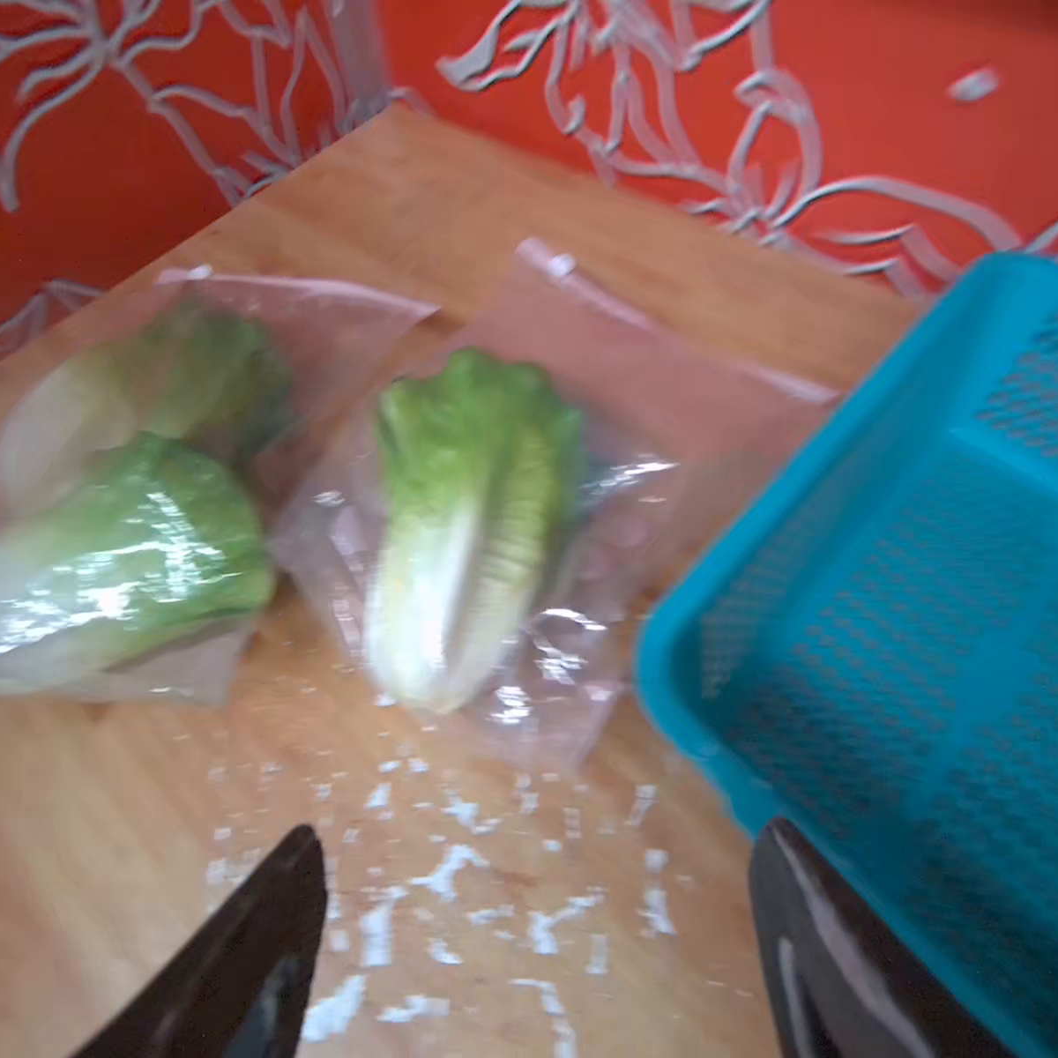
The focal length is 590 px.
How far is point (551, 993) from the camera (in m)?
0.269
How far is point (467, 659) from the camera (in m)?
0.291
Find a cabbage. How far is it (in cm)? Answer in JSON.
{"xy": [481, 438], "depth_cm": 31.1}
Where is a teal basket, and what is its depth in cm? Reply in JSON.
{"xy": [1033, 648], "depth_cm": 33.4}
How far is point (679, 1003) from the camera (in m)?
0.264
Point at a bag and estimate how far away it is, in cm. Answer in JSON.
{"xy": [522, 487], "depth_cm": 30.9}
